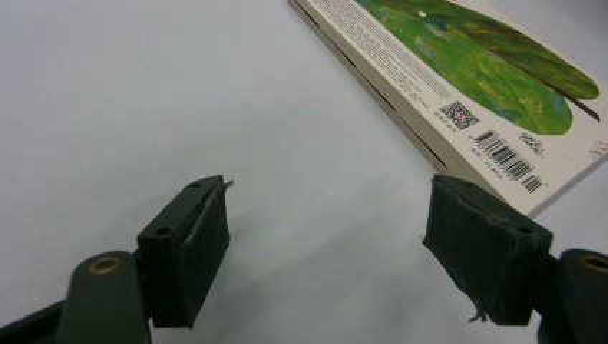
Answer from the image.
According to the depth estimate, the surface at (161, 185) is twelve centimetres from the camera.
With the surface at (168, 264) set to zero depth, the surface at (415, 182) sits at eight centimetres.
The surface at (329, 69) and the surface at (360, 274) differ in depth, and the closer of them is the surface at (360, 274).
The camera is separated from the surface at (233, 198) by twelve centimetres.
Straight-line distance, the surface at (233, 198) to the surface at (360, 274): six centimetres.
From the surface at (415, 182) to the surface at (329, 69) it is eight centimetres.
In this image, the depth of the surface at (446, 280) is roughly twelve centimetres.
